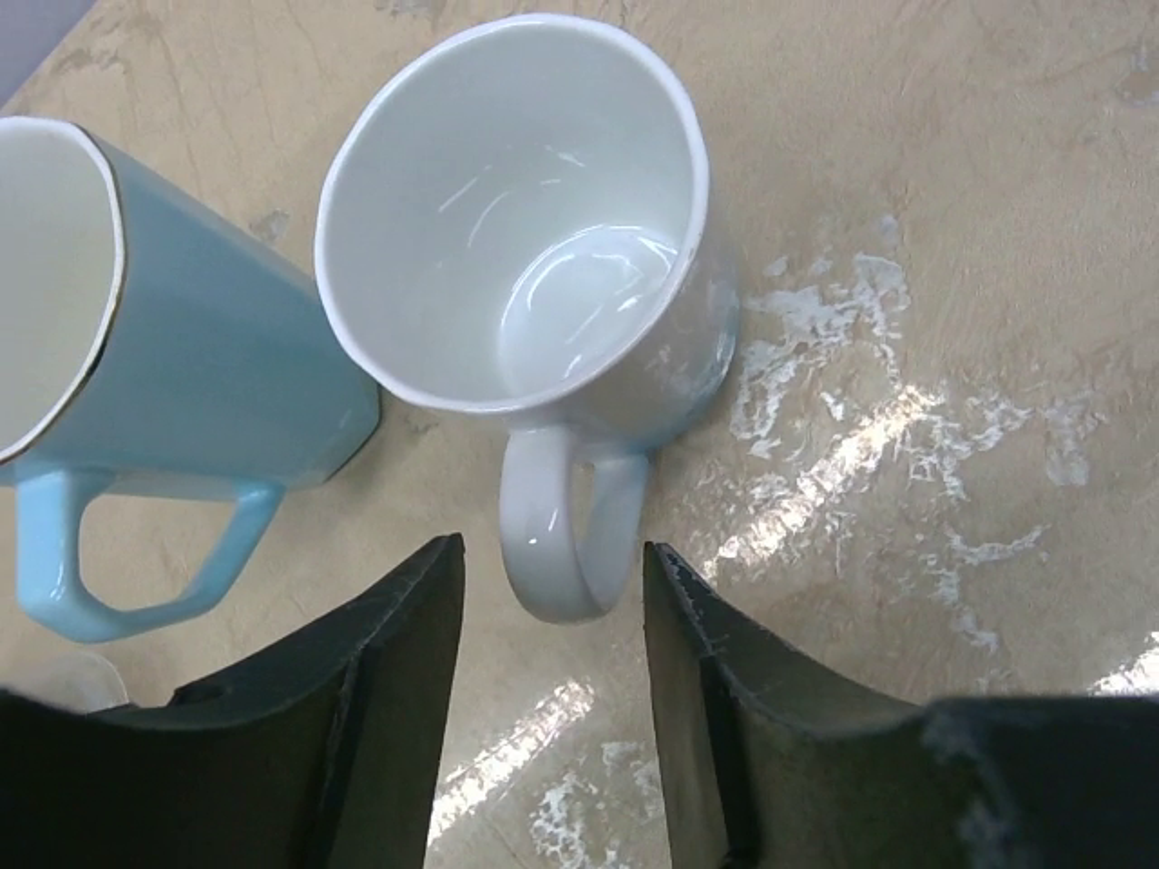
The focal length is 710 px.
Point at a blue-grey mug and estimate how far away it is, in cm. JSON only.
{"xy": [174, 366], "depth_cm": 15.5}
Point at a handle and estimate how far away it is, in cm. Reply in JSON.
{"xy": [55, 498], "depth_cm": 14.8}
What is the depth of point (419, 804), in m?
0.108
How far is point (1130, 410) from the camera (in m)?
0.180
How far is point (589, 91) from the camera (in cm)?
15.8
